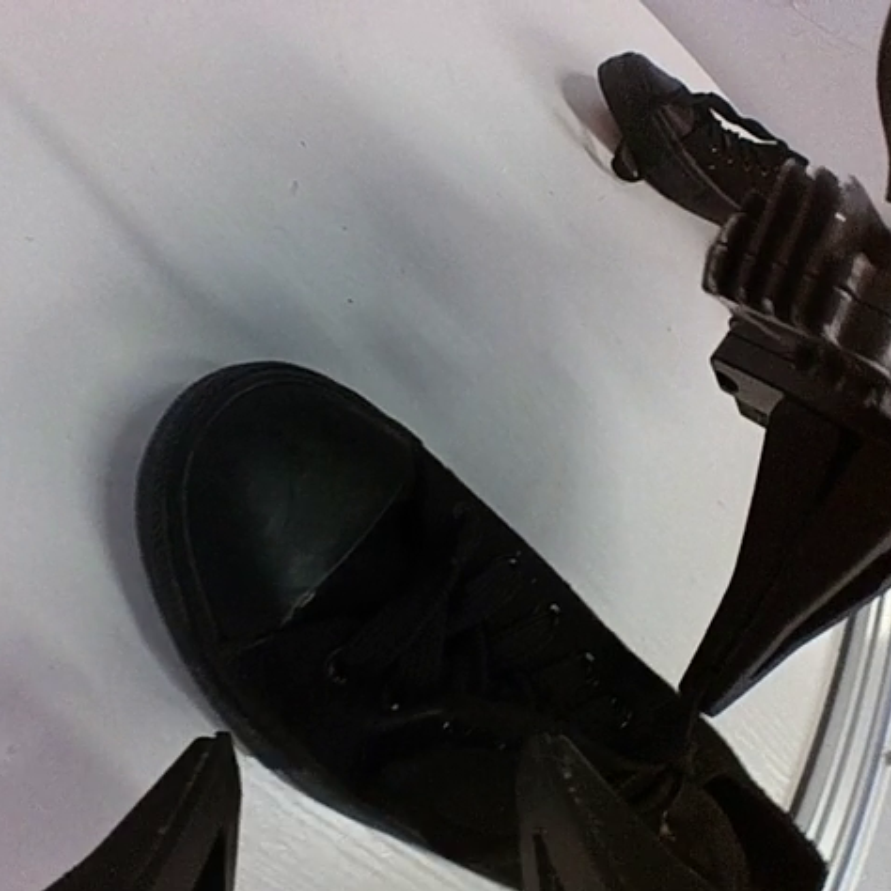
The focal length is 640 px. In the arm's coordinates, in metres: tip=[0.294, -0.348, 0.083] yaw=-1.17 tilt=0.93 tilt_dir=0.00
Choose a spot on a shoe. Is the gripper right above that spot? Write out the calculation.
Shoe: pixel (369, 625)
Where the gripper would land: (291, 738)
Error right in the picture ~ 0.012 m
Error up in the picture ~ 0.026 m
Picture right, in the arm's axes = (cos(yaw), sin(yaw)) = (cos(-1.17), sin(-1.17)) = (0.390, -0.921)
Picture up, in the arm's axes = (-sin(yaw), cos(yaw)) = (0.921, 0.390)
Move = error right * picture right + error up * picture up = 0.012 * (0.390, -0.921) + 0.026 * (0.921, 0.390) = (0.029, -0.001) m
New position = tip + move = (0.294, -0.348) + (0.029, -0.001) = (0.323, -0.349) m
Length of the move = sqrt(0.029**2 + (-0.001)**2) = 0.029 m
Lined up (within 0.02 m)? 0.029 >= 0.02, so no
